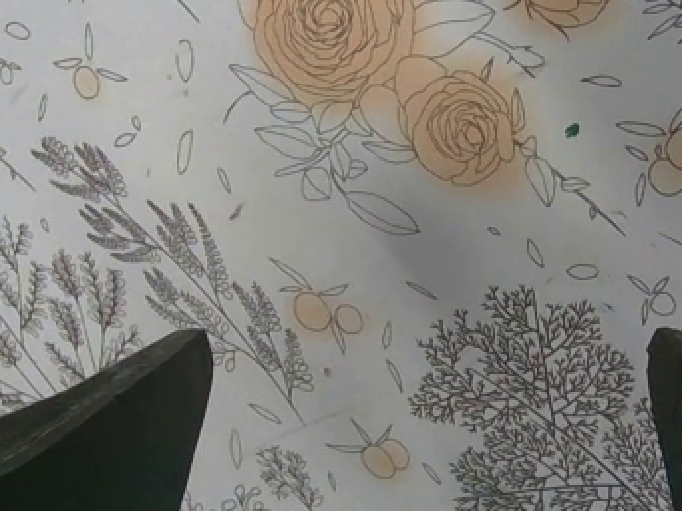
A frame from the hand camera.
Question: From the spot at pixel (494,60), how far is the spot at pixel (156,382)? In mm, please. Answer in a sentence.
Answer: In the real scene, the spot at pixel (494,60) and the spot at pixel (156,382) are separated by 103 mm, point to point.

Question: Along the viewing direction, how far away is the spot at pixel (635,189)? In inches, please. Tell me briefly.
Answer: The spot at pixel (635,189) sits 6.7 in from the camera.

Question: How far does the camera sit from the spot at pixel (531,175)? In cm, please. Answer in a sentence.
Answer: Along the camera's viewing axis, the spot at pixel (531,175) is 18.0 cm out.

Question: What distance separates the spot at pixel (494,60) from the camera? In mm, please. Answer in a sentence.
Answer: Relative to the camera, the spot at pixel (494,60) sits at a depth of 175 mm.

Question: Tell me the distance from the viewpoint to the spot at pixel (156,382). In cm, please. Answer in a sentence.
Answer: In this image, the depth of the spot at pixel (156,382) is roughly 12.5 cm.

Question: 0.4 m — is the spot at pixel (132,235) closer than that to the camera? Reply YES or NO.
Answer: YES

